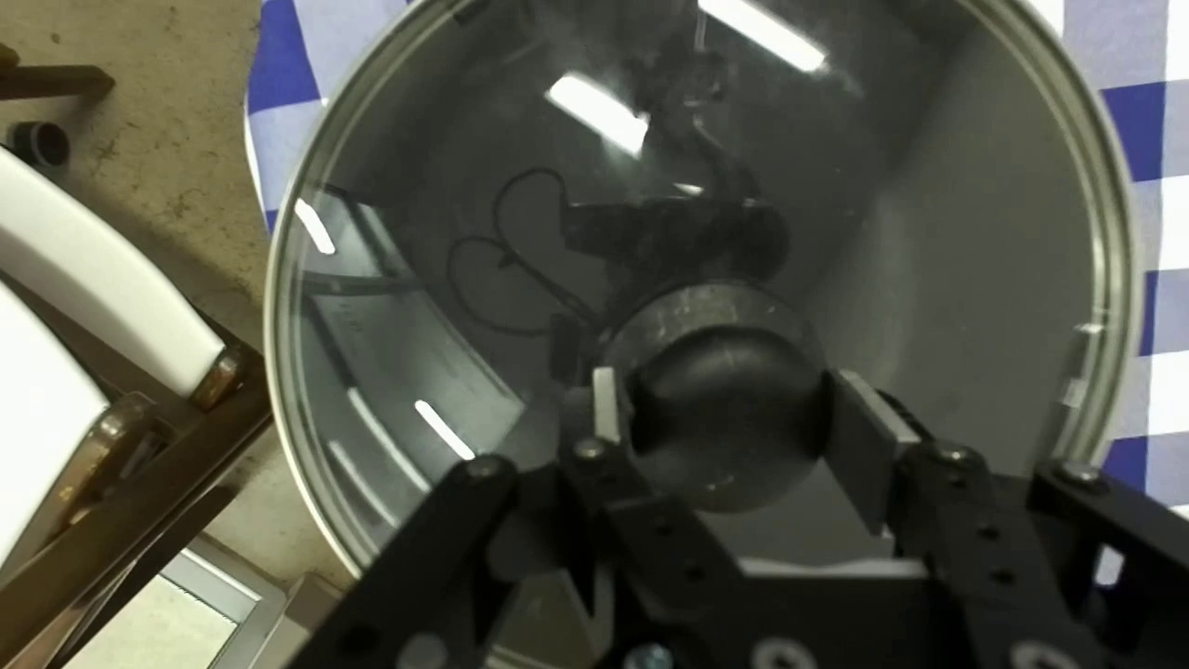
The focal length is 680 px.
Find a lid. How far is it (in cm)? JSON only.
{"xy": [840, 154], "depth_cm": 19.1}
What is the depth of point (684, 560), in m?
0.090
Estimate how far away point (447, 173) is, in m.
0.194
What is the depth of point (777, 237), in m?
0.197
